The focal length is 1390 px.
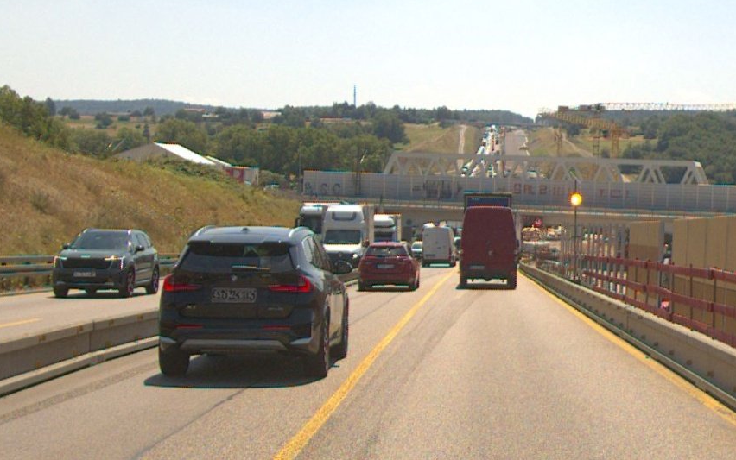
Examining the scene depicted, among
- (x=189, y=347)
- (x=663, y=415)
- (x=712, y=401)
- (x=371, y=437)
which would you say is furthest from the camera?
(x=189, y=347)

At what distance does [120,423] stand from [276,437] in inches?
63.6

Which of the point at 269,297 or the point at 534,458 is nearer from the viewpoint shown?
the point at 534,458

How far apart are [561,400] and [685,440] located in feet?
9.22

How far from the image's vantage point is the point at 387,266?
140 feet

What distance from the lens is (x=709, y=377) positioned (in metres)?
14.7

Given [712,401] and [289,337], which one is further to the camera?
[289,337]

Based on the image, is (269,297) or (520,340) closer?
(269,297)

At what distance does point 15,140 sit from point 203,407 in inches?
2613

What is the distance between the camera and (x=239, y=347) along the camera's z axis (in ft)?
47.4

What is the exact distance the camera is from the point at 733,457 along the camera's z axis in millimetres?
9886

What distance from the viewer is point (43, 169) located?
7472 centimetres

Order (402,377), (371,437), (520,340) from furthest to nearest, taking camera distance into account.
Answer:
(520,340) > (402,377) > (371,437)

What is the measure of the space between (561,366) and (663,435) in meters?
6.34

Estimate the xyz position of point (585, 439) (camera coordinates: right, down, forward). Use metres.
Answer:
(1.71, 1.58, 10.88)

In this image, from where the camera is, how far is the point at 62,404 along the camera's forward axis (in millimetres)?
13260

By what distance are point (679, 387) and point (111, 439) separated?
6712mm

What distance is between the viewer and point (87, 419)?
472 inches

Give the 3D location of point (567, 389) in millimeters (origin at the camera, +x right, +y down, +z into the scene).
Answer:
(2109, 1618, 14674)

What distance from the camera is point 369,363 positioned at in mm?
17430

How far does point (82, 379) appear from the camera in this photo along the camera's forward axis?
1547 cm

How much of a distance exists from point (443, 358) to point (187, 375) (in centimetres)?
396

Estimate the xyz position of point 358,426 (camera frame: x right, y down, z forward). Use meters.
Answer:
(-0.07, 1.55, 11.60)
